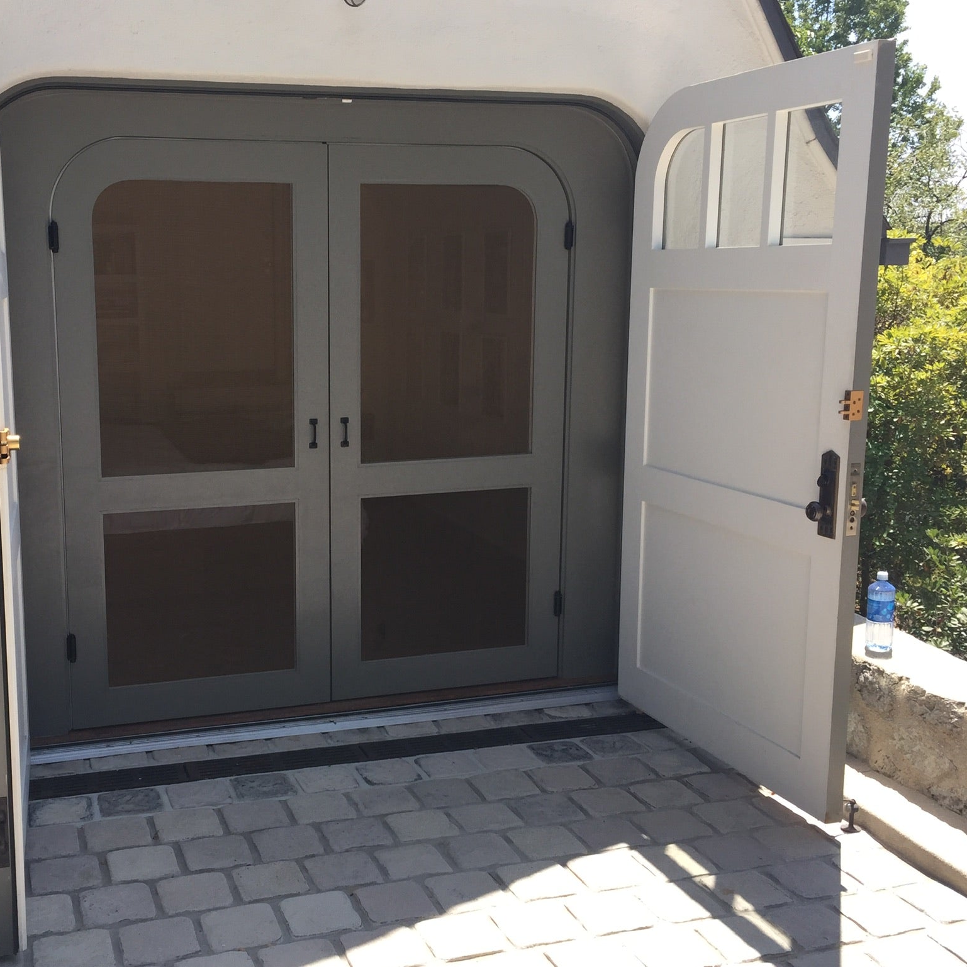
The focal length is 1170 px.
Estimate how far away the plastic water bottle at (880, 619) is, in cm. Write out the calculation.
Edge pixels: (882, 570), (878, 657)
Physical size ~ 30.0 cm
Size in pixels = sqrt((882 - 878)**2 + (657 - 570)**2) = 87 px
Depth = focal length * physical size / size in pixels = 1170 * 30.0 / 87 = 403.4 cm
